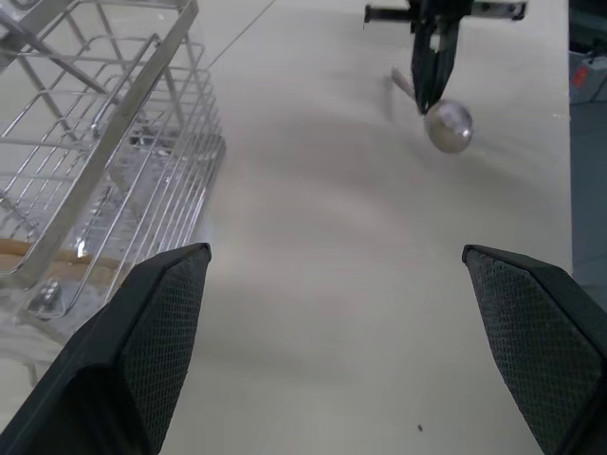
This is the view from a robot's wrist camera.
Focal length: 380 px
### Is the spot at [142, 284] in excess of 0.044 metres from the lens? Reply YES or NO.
YES

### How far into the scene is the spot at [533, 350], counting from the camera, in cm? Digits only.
7.2

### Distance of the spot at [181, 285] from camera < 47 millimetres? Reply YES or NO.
NO

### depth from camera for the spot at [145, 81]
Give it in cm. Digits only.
18.9

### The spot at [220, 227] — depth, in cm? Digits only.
29.2

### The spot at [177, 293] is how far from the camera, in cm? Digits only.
7.8

